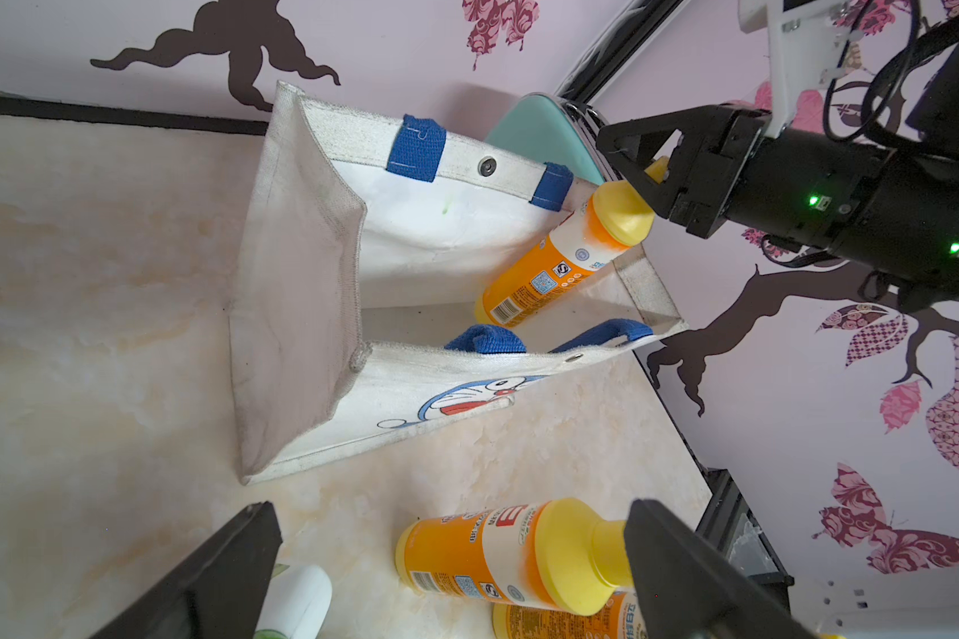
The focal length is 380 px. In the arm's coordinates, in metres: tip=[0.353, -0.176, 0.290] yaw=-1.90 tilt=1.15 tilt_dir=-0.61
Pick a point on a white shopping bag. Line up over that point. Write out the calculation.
White shopping bag: at (393, 213)
Spot straight below the gripper: (306, 557)
Gap right in the image ≈ 0.011 m
Gap up in the image ≈ 0.202 m
Image right, in the arm's axes = (cos(yaw), sin(yaw)) = (cos(-1.90), sin(-1.90)) = (-0.323, -0.946)
Image up, in the arm's axes = (-sin(yaw), cos(yaw)) = (0.946, -0.323)
Move = gap right × image right + gap up × image up = 0.011 × (-0.323, -0.946) + 0.202 × (0.946, -0.323) = (0.188, -0.076) m
Target = tip + move = (0.353, -0.176) + (0.188, -0.076) = (0.541, -0.252) m
Distance to move = √(0.188² + (-0.076)²) = 0.203 m
Lined up before the move (within 0.02 m)? 0.203 ≥ 0.02, so no
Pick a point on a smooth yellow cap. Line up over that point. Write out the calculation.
Smooth yellow cap: at (625, 213)
Spot straight below the gripper: (306, 557)
Gap right in the image ≈ 0.164 m
Gap up in the image ≈ 0.209 m
Image right, in the arm's axes = (cos(yaw), sin(yaw)) = (cos(-1.90), sin(-1.90)) = (-0.323, -0.946)
Image up, in the arm's axes = (-sin(yaw), cos(yaw)) = (0.946, -0.323)
Move = gap right × image right + gap up × image up = 0.164 × (-0.323, -0.946) + 0.209 × (0.946, -0.323) = (0.145, -0.223) m
Target = tip + move = (0.353, -0.176) + (0.145, -0.223) = (0.498, -0.399) m
Distance to move = √(0.145² + (-0.223)²) = 0.266 m
Lined up before the move (within 0.02 m)? 0.266 ≥ 0.02, so no
